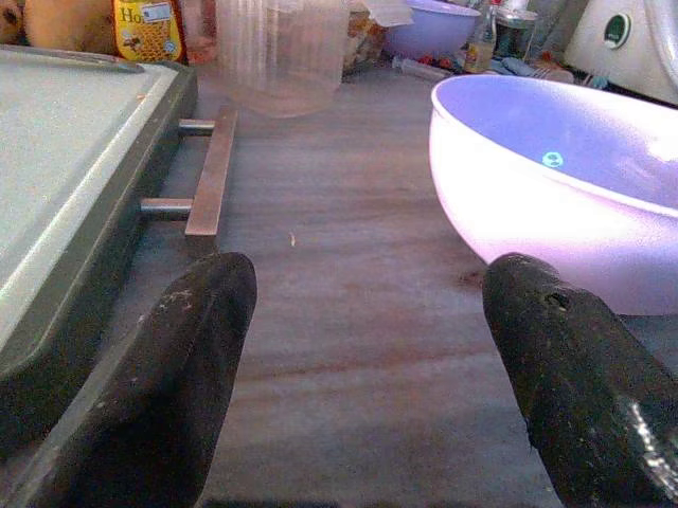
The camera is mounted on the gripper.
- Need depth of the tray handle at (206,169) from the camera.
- Approx. 19.5 cm.
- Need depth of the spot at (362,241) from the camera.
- Approx. 18.8 cm.
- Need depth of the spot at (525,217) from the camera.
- Approx. 14.1 cm.
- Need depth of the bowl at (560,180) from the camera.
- Approx. 12.5 cm.
